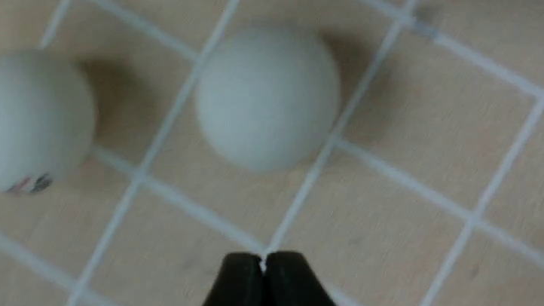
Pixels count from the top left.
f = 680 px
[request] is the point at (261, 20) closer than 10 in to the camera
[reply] Yes
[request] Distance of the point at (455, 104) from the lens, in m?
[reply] 0.210 m
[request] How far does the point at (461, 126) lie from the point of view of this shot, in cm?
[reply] 21.0 cm
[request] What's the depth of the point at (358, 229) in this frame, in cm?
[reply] 21.3 cm
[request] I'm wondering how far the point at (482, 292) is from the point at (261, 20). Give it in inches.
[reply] 4.2 in
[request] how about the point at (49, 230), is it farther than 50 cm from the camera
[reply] No
